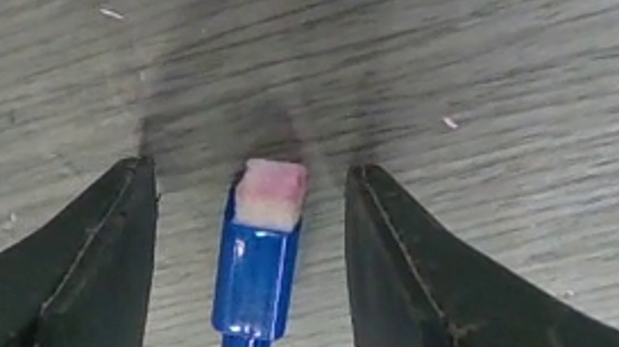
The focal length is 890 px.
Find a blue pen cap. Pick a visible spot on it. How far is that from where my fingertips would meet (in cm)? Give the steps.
Where the fingertips would meet: pixel (249, 183), depth ≈ 14.9 cm
Blue pen cap: pixel (257, 257), depth ≈ 14.4 cm
Ahead = object depth - fingertip depth = 14.4 - 14.9 = -0.5 cm
Right of the fingertips ≈ 0.1 cm
Down from the fingertips ≈ 1.2 cm
Total distance = √(ahead² + right² + down²) = √((-0.5)² + 0.1² + 1.2²) = 1.3 cm
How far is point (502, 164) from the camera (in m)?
0.15
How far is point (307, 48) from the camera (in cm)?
14.2
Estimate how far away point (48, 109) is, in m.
0.15
